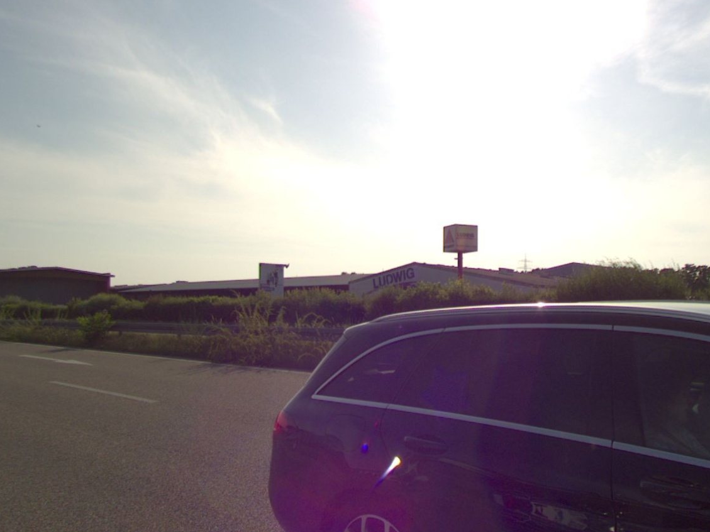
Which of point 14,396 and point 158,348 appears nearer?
point 14,396

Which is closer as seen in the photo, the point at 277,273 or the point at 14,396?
the point at 14,396

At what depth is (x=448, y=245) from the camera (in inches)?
1936

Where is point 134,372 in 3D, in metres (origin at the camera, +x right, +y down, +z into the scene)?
(-4.79, 2.27, 14.03)

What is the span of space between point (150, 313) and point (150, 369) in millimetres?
54710

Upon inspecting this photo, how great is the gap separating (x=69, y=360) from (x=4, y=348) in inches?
303

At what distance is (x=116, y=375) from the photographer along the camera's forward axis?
13378mm

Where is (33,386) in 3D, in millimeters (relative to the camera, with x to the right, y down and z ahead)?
(-5734, 2118, 11632)

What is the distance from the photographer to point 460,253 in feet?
161

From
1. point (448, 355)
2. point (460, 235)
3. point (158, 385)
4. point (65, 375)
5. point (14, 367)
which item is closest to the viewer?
point (448, 355)

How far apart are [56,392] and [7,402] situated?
892 mm

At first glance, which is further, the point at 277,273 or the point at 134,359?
the point at 277,273

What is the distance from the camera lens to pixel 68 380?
506 inches

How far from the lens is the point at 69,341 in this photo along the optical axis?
75.7ft

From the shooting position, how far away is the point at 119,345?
2040 centimetres

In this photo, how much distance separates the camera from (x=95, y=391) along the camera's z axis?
1091 centimetres

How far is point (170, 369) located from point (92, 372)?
1650 millimetres

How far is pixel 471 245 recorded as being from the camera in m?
49.0

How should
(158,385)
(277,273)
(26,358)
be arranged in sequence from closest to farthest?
1. (158,385)
2. (26,358)
3. (277,273)

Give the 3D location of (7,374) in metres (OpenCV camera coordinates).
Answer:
(-7.55, 2.30, 14.23)

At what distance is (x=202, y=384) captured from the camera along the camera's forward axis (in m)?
11.4

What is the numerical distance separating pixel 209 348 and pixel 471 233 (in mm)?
34655

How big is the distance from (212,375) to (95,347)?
10.0m
